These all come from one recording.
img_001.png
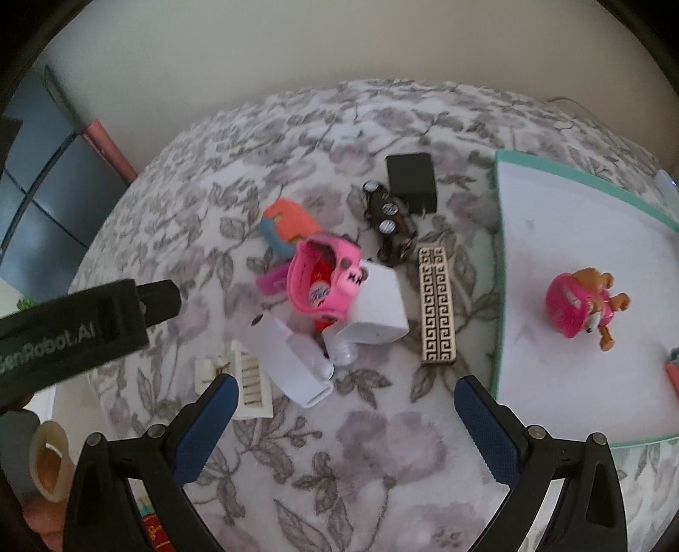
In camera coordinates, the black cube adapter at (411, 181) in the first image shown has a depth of 0.191 metres.
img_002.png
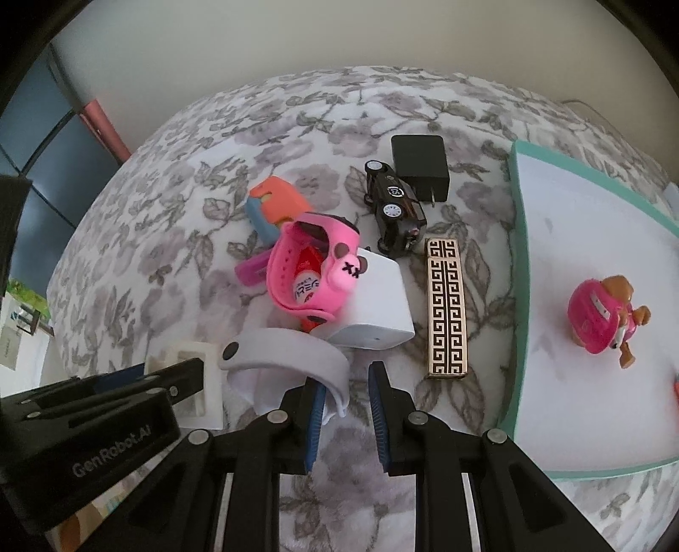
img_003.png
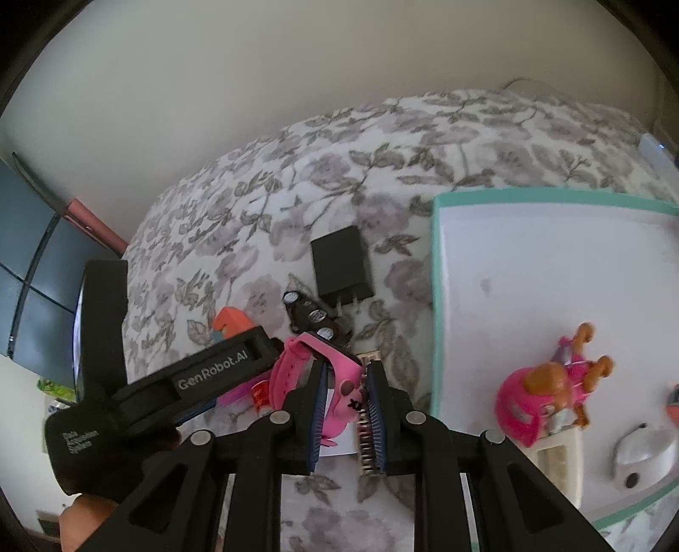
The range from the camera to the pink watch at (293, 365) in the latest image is 0.147 metres.
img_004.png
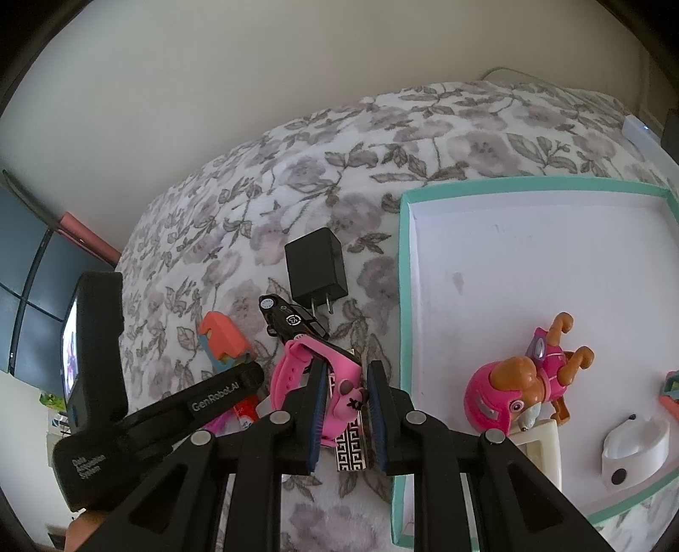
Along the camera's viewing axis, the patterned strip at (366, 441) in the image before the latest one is 0.144 metres out.
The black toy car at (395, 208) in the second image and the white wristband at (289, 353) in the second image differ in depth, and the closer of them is the white wristband.
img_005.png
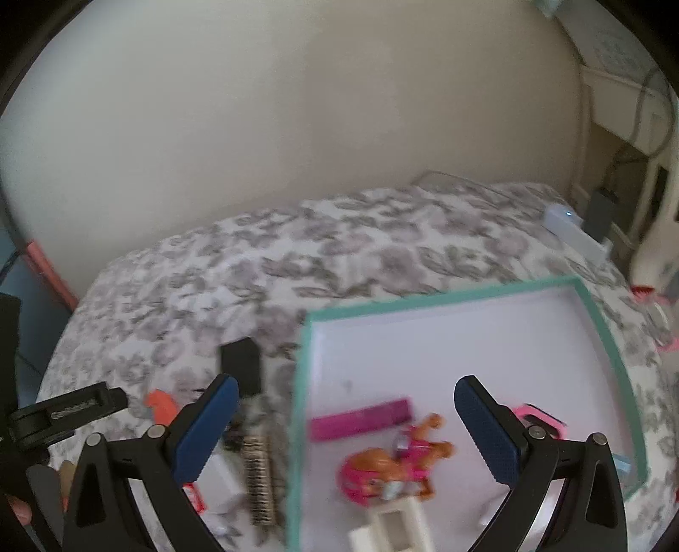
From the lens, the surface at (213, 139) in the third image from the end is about 0.498 metres away.
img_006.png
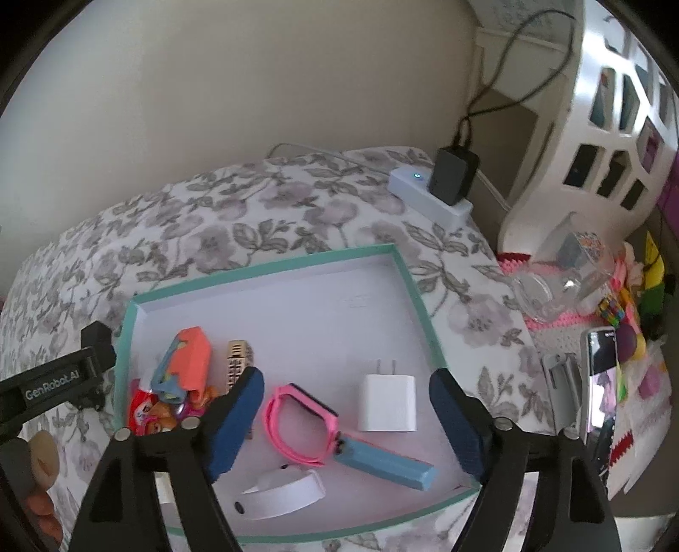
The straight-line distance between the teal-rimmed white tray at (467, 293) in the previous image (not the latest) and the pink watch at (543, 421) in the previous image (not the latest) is 0.133 metres.
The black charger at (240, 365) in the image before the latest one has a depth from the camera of 0.228 metres.
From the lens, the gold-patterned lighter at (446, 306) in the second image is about 0.128 metres away.
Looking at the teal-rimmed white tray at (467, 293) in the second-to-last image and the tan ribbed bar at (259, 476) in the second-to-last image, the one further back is the teal-rimmed white tray.
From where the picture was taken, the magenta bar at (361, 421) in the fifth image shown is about 0.187 metres away.
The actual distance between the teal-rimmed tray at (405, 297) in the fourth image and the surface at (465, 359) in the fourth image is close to 0.055 metres.
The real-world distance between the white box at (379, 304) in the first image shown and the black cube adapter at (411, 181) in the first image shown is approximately 0.113 metres.
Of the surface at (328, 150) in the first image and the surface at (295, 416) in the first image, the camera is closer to the surface at (295, 416) in the first image.
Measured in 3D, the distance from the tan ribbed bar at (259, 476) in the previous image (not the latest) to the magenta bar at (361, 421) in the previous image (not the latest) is 0.096 metres.
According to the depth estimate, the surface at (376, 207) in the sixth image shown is 0.324 metres from the camera.
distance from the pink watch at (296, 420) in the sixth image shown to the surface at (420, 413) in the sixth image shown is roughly 0.100 metres
